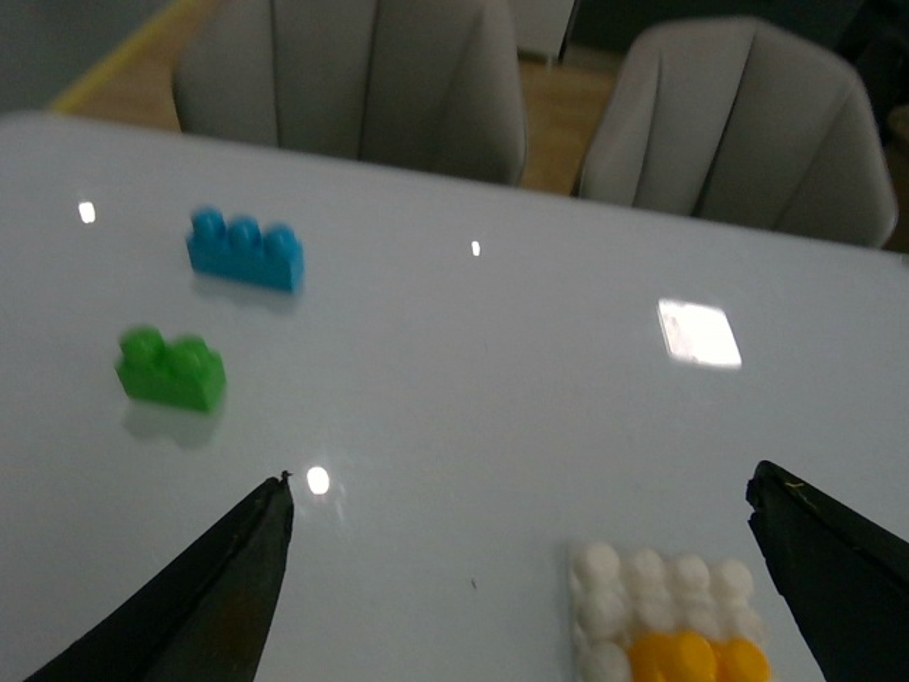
Prompt: Along the approach vector, what's the offset from the TCP to the block at <178, 375>?
Response: approximately 25.2 cm

Prompt: Is the target, the block at <178, 375>, left or right of where the fingers are?
Response: left

